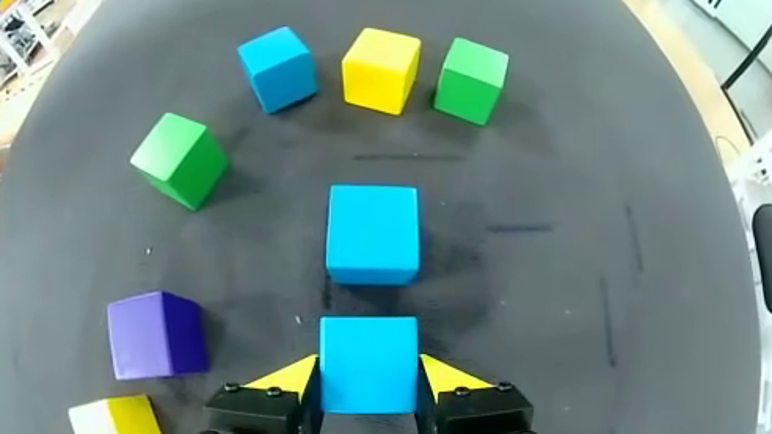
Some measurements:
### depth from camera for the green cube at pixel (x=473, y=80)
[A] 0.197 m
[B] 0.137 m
B

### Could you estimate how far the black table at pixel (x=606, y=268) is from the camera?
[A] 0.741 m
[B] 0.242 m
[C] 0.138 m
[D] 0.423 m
C

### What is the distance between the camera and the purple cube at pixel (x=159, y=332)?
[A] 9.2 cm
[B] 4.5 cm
A

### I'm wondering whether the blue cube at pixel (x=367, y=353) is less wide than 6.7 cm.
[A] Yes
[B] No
A

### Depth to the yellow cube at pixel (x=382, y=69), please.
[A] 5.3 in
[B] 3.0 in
A

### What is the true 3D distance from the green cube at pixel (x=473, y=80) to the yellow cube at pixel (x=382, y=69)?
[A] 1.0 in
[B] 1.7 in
B

